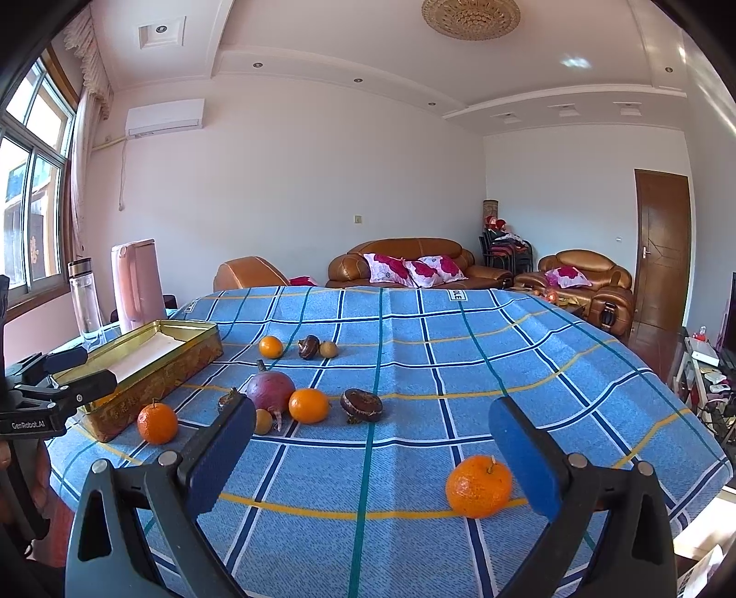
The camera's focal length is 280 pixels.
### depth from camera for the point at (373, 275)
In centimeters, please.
268.6 cm

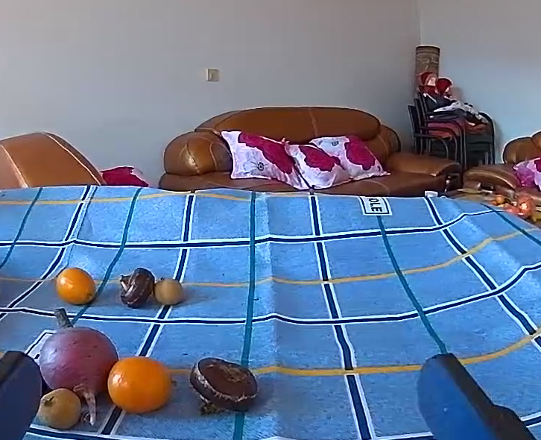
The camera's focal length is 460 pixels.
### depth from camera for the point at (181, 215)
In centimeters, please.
55.9 cm

